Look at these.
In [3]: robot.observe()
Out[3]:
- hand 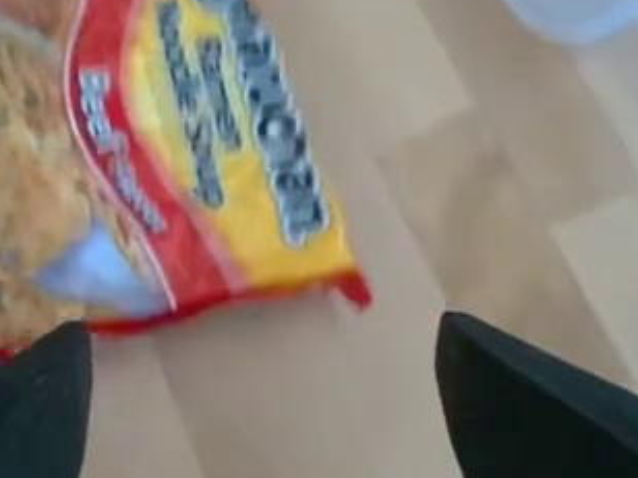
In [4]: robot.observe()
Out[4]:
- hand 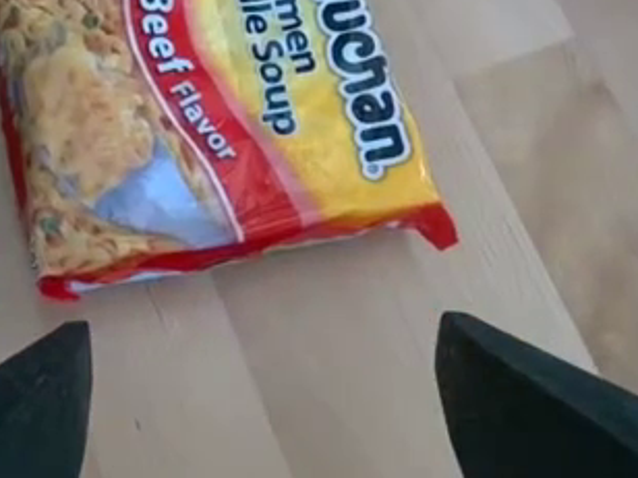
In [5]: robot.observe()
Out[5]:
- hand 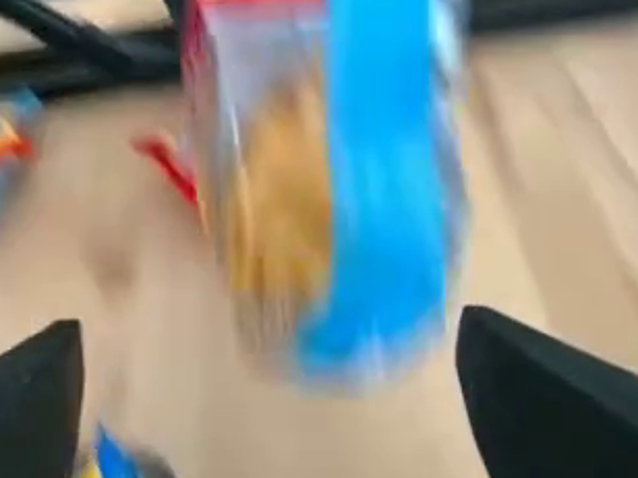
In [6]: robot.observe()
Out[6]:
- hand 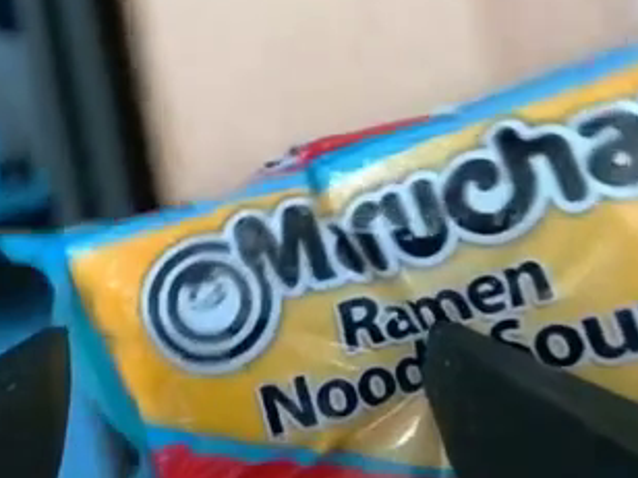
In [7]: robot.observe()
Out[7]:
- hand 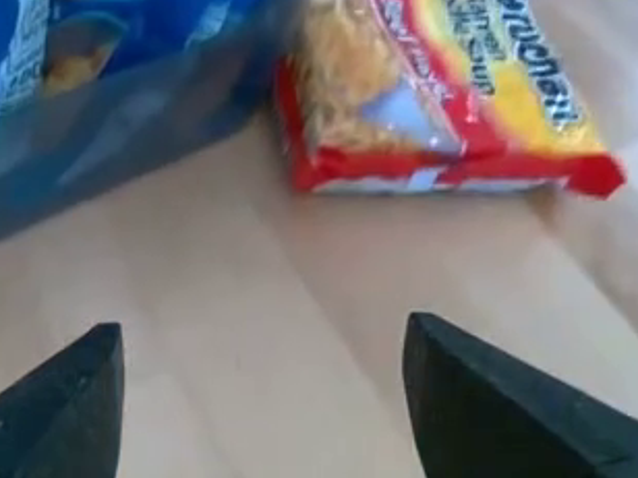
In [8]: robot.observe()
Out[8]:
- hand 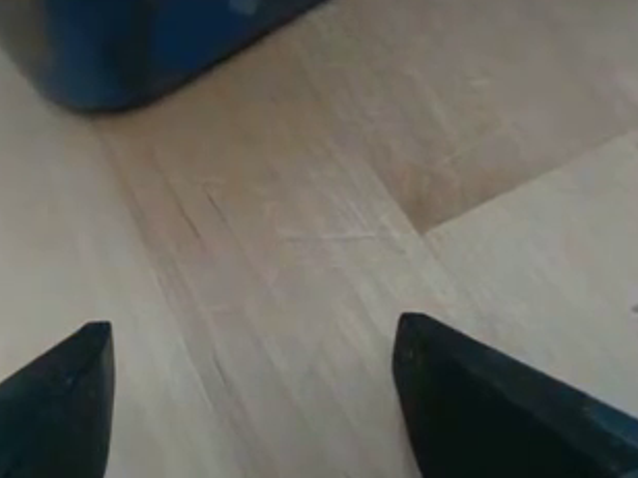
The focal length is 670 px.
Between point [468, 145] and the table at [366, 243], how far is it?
roughly 28 mm

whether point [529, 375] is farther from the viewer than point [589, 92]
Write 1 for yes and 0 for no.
0

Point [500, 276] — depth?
roughly 121 mm

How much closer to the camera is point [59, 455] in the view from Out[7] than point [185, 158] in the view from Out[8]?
71 mm

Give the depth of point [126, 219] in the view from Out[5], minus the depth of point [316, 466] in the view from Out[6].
356 mm

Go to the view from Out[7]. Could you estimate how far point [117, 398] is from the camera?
roughly 91 mm

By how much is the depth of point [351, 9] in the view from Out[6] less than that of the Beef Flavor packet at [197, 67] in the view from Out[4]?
38 mm

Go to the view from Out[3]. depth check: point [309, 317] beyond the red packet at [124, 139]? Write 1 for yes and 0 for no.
1

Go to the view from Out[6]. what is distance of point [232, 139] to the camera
roughly 142 mm

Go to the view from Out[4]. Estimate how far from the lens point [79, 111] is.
roughly 160 mm

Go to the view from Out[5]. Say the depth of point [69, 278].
roughly 428 mm

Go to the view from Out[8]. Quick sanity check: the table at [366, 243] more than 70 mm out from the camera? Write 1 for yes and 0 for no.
1

